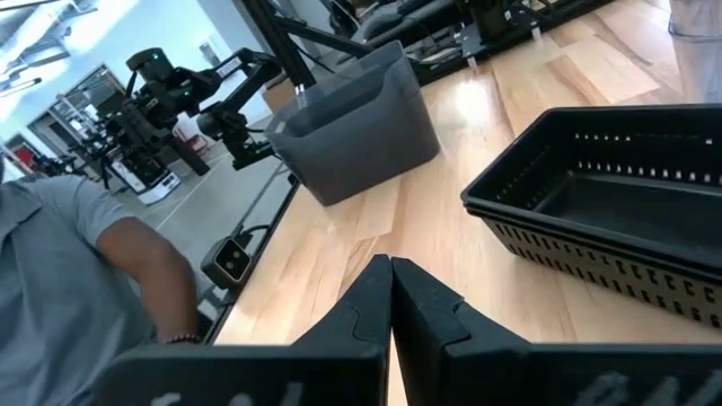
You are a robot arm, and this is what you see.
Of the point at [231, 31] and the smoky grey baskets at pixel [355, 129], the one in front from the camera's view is the smoky grey baskets at pixel [355, 129].
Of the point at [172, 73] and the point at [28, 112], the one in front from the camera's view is the point at [172, 73].
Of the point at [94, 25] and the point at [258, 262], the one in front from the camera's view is the point at [258, 262].
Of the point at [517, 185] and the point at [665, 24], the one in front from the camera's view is the point at [517, 185].
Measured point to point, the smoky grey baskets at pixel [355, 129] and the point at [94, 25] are 4.331 m apart.
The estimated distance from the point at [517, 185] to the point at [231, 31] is 4.216 m.
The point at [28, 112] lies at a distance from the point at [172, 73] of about 3.754 m.
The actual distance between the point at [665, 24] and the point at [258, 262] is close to 0.576 m.
